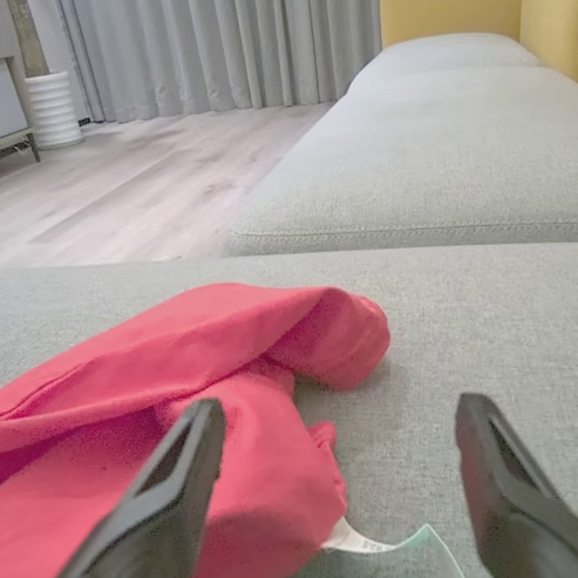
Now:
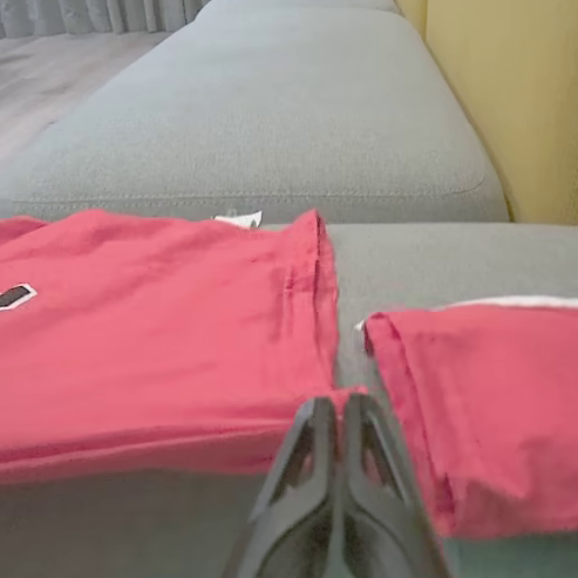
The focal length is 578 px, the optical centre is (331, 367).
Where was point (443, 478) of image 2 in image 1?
out of view
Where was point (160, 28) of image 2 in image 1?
[295, 102]
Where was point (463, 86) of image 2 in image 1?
out of view
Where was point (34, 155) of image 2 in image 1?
[269, 196]
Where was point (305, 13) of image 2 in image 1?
[467, 72]
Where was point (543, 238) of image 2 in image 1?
out of view
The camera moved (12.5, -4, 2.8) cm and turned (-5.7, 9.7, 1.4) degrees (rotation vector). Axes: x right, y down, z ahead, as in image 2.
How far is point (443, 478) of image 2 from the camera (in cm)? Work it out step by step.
Match in image 1: out of view, so can't triangulate
Estimated depth ~ 17.6 cm
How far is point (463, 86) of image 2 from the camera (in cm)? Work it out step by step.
Match in image 1: out of view, so can't triangulate
Estimated depth ~ 88.3 cm
